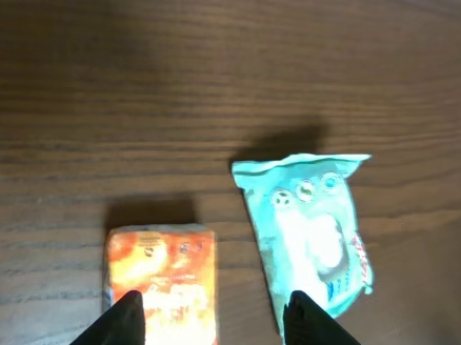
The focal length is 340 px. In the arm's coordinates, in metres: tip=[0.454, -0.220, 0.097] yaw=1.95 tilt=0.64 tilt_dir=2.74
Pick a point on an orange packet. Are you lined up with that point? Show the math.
Orange packet: at (162, 297)
Spot straight below the gripper: (139, 259)
Error right in the picture ≈ 0.011 m
Error up in the picture ≈ -0.019 m
Picture right, in the arm's axes = (cos(yaw), sin(yaw)) = (cos(1.95), sin(1.95)) = (-0.370, 0.929)
Picture up, in the arm's axes = (-sin(yaw), cos(yaw)) = (-0.929, -0.370)
Move = error right × picture right + error up × picture up = 0.011 × (-0.370, 0.929) + (-0.019) × (-0.929, -0.370) = (0.014, 0.017) m
Target = tip + move = (0.454, -0.220) + (0.014, 0.017) = (0.468, -0.203) m
Distance to move = √(0.014² + 0.017²) = 0.022 m
Lined up (within 0.02 m)? 0.022 ≥ 0.02, so no
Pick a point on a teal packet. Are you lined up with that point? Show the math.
Teal packet: at (309, 241)
Spot straight below the gripper: (139, 259)
Error right in the picture ≈ 0.098 m
Error up in the picture ≈ 0.002 m
Picture right, in the arm's axes = (cos(yaw), sin(yaw)) = (cos(1.95), sin(1.95)) = (-0.370, 0.929)
Picture up, in the arm's axes = (-sin(yaw), cos(yaw)) = (-0.929, -0.370)
Move = error right × picture right + error up × picture up = 0.098 × (-0.370, 0.929) + 0.002 × (-0.929, -0.370) = (-0.038, 0.090) m
Target = tip + move = (0.454, -0.220) + (-0.038, 0.090) = (0.416, -0.130) m
Distance to move = √((-0.038)² + 0.090²) = 0.098 m
Lined up (within 0.02 m)? 0.098 ≥ 0.02, so no
